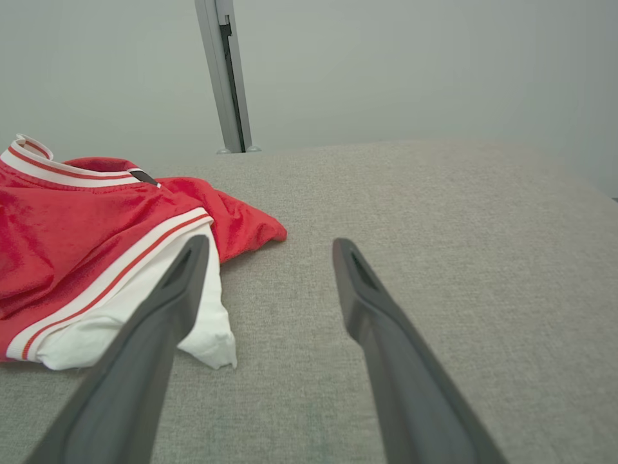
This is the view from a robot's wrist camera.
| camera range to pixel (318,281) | 230 millimetres. |
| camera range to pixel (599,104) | 681 millimetres. |
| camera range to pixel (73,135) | 664 millimetres. |
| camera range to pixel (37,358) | 161 millimetres. |
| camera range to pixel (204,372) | 180 millimetres. |
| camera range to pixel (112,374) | 57 millimetres. |
